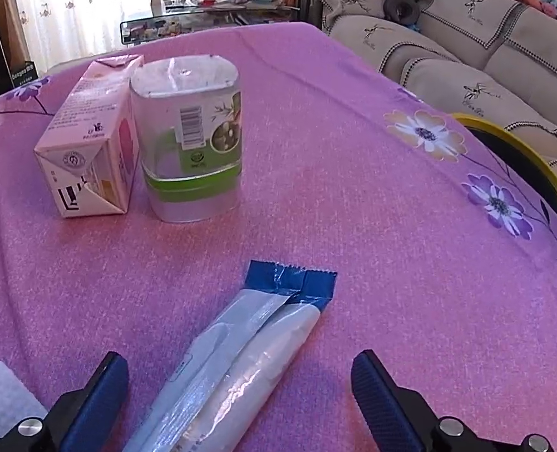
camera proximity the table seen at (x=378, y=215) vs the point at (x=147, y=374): The point at (x=147, y=374)
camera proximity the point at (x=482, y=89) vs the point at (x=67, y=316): The point at (x=67, y=316)
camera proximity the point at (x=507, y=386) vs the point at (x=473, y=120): The point at (x=507, y=386)
